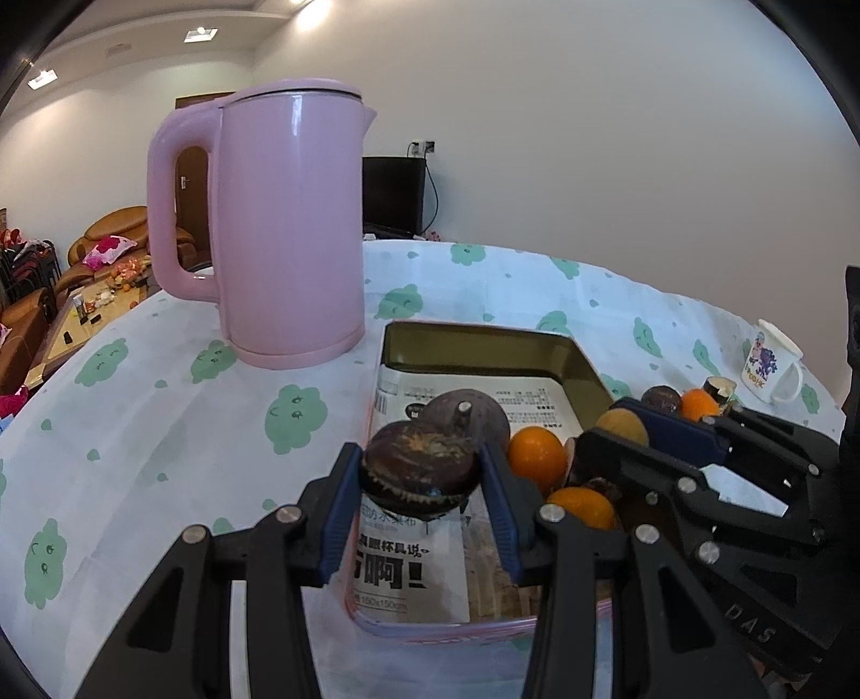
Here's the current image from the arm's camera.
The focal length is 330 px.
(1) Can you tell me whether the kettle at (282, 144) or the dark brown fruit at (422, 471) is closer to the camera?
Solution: The dark brown fruit.
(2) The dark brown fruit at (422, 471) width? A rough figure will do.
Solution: 4 centimeters.
